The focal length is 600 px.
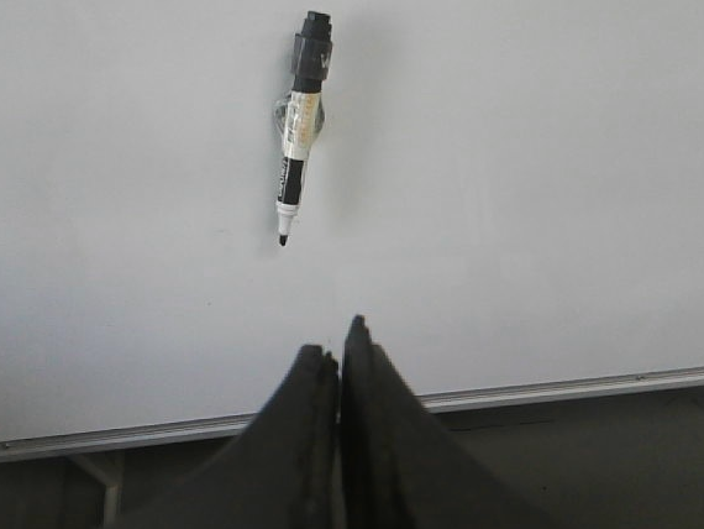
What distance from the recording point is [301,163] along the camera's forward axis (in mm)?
354

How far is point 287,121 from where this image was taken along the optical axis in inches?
13.67

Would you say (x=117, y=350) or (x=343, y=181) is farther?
(x=117, y=350)

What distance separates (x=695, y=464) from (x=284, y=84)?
1.152 metres

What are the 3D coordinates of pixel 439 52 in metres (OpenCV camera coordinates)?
(0.051, -0.125, 0.357)

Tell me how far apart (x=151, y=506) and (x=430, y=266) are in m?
0.367

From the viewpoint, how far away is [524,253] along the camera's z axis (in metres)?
0.427

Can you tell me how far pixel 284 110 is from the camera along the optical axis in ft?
1.172

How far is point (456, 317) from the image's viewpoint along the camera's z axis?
44.5 cm

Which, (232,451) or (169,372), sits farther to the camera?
(169,372)

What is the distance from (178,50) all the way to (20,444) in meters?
0.322

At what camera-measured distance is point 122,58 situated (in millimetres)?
337

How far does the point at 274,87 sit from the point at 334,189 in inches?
2.92

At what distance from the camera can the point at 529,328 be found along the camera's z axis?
0.457m

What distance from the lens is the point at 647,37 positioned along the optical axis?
0.367m

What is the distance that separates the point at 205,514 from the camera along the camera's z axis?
6.2 centimetres

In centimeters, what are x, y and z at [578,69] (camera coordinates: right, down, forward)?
(13.8, -11.9, 37.1)

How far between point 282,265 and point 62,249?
13.9 centimetres

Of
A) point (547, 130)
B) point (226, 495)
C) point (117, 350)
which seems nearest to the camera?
point (226, 495)

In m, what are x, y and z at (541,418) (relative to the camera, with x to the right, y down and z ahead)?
(0.368, 0.299, 1.198)

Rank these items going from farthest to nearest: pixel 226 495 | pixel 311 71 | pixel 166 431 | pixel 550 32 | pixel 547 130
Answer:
pixel 166 431 > pixel 547 130 > pixel 550 32 > pixel 311 71 > pixel 226 495

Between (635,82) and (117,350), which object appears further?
(117,350)

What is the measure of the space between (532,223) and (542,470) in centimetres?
86.3
